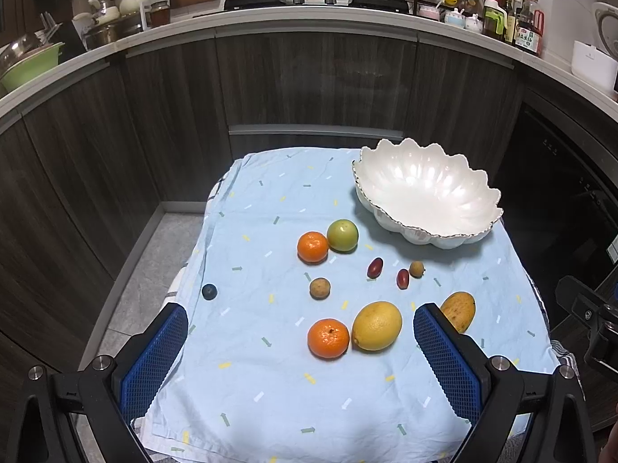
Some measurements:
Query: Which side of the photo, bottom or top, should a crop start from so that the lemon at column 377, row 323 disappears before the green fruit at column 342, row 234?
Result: bottom
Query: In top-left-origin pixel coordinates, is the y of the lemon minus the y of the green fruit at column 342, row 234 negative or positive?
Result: positive
